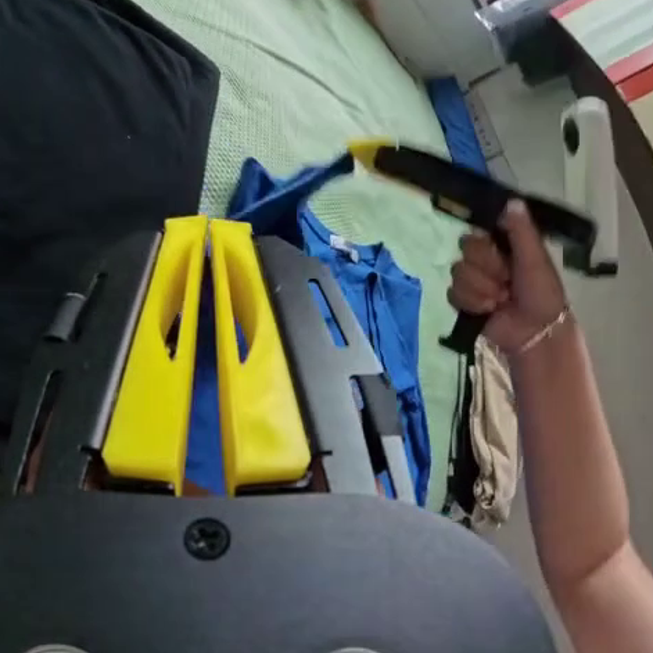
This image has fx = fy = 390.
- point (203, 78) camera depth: 0.362 m
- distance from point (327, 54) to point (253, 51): 0.421 m
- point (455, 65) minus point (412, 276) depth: 1.065 m
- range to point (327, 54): 0.847 m
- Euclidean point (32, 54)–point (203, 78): 0.212 m
